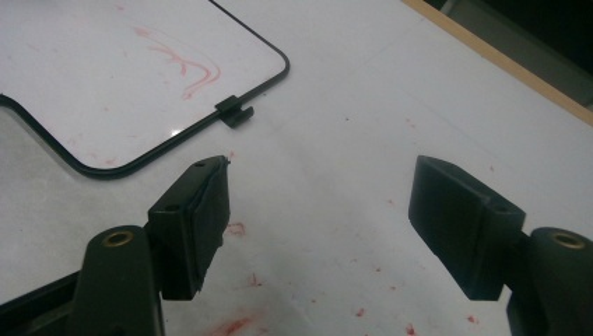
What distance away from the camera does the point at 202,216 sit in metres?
0.079

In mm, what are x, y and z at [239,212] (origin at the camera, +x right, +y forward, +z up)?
(-29, 158, -22)

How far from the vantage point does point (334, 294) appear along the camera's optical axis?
148 millimetres

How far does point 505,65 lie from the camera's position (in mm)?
348

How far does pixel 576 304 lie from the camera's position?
0.051 meters

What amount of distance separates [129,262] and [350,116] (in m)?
0.187

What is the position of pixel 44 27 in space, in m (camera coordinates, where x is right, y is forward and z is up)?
(-0.153, 0.184, 0.086)

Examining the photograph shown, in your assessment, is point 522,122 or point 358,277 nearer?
point 358,277

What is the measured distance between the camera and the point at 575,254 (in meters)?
0.061

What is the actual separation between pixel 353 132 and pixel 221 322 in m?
0.145

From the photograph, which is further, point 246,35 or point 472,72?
point 472,72

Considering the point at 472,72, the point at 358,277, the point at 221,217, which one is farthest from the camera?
the point at 472,72

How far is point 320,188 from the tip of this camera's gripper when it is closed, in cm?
6.9

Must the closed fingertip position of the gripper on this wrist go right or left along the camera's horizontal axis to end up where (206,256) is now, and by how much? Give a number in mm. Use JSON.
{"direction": "left", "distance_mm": 33}

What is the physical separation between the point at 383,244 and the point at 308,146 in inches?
2.95

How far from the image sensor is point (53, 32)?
0.184 meters

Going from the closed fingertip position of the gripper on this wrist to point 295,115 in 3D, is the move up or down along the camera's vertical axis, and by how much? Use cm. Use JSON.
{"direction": "up", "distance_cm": 4.5}

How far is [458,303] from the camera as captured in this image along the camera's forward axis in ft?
0.539

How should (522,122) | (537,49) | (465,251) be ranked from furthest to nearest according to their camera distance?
1. (537,49)
2. (522,122)
3. (465,251)

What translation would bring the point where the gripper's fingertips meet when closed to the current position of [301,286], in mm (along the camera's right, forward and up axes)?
(-6, 34, -48)

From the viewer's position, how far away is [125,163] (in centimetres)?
15.2

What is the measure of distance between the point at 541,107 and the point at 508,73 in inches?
2.02

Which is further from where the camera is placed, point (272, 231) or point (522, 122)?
point (522, 122)

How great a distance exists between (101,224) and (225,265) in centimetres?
5.9

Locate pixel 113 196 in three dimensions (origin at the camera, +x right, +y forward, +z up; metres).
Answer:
(-0.087, 0.144, -0.013)

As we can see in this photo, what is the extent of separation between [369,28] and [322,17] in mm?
51

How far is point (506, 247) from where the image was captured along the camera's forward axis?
0.234 feet
